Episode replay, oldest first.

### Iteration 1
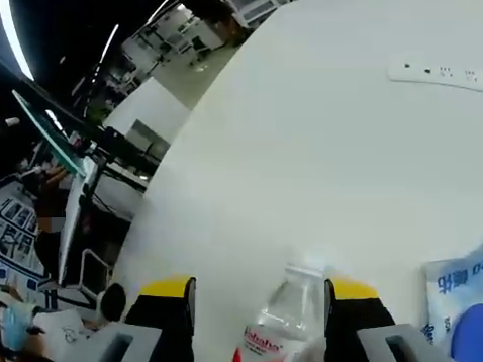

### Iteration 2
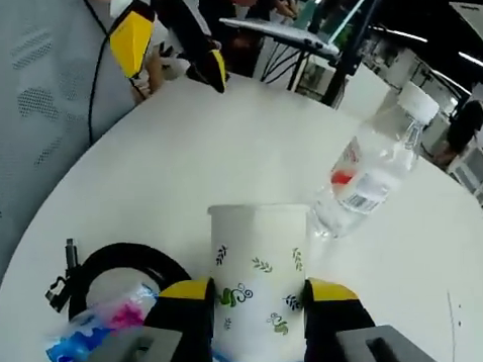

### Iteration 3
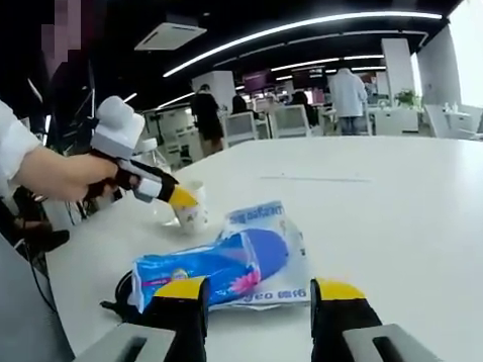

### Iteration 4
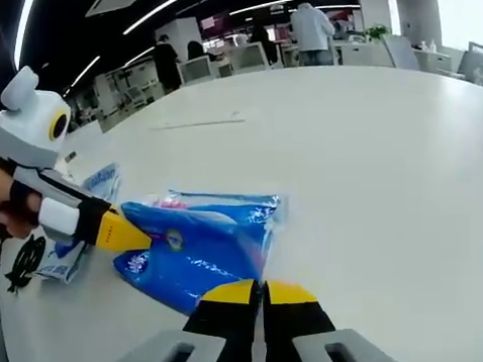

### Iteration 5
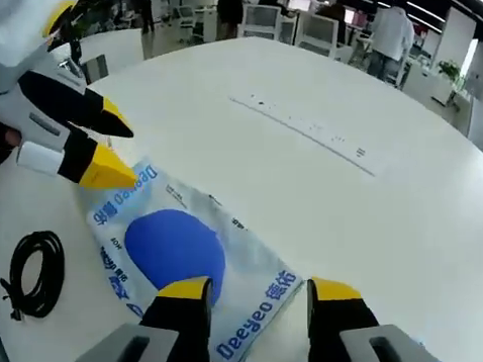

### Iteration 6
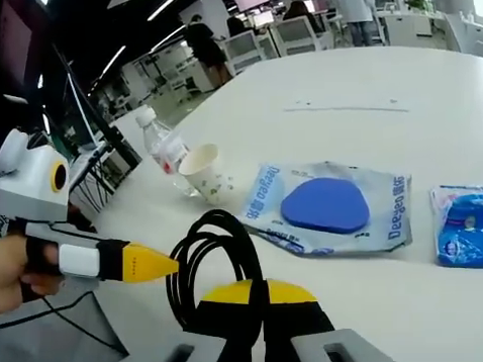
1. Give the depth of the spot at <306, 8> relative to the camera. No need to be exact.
187 cm.
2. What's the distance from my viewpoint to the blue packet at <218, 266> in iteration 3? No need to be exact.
22 cm.
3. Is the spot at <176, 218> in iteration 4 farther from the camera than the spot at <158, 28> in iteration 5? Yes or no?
No.
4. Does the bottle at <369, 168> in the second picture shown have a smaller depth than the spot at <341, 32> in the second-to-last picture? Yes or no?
Yes.
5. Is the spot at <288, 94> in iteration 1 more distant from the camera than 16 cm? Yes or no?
Yes.
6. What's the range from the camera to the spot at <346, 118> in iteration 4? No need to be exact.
29 cm.
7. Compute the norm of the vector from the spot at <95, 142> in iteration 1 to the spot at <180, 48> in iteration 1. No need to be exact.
452 cm.
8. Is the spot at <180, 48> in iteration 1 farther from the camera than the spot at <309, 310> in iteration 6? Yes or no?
Yes.
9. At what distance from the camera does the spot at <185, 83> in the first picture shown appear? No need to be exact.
349 cm.
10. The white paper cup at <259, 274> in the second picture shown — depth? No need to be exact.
9 cm.
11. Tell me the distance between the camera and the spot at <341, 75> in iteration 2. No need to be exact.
50 cm.
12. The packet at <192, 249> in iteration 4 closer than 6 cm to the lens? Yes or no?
No.
